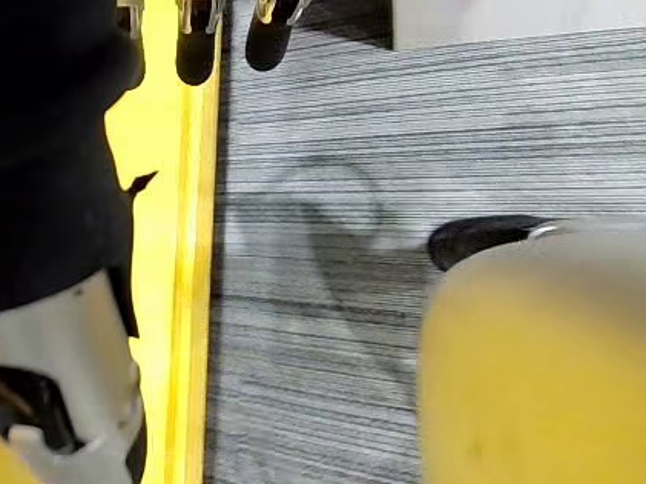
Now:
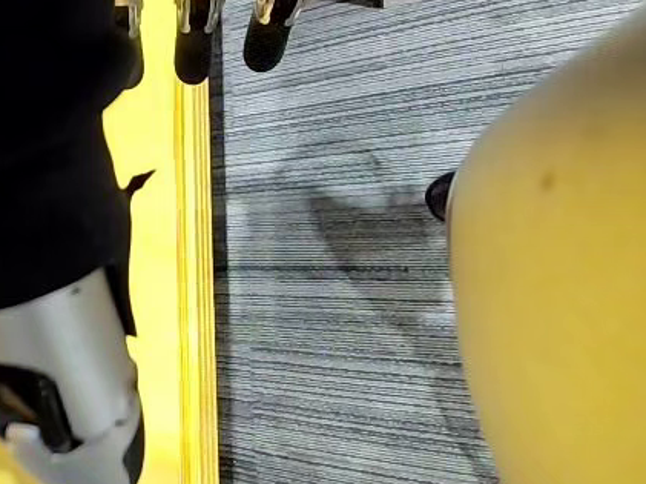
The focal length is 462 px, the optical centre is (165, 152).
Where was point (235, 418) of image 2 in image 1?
[220, 451]
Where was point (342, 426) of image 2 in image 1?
[328, 469]
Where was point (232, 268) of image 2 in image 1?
[227, 297]
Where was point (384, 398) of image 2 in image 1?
[372, 444]
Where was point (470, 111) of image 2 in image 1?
[475, 161]
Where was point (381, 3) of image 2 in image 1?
[392, 46]
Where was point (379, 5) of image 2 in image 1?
[390, 47]
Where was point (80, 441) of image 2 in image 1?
on the gripper
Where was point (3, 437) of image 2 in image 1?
on the gripper
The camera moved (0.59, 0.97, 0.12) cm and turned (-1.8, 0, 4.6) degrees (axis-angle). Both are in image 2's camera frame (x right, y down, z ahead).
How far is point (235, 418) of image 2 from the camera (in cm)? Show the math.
In image 1: (220, 451)
Lens distortion: small
Without the rotation = (220, 451) rotated by (1.8, 0, -4.6) degrees = (242, 426)
Shift in y = 426 - 418 = 8 px, too small to triangulate
Depth ≈ 53.2 cm
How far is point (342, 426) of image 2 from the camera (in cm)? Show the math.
In image 1: (328, 469)
Lens distortion: small
Without the rotation = (328, 469) rotated by (1.8, 0, -4.6) degrees = (349, 434)
Shift in y = 434 - 426 = 8 px, too small to triangulate
Depth ≈ 48.1 cm
